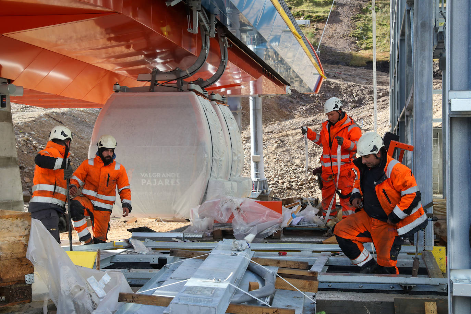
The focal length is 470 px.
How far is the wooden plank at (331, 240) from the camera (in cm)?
528.1
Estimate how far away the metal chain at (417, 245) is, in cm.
401.2
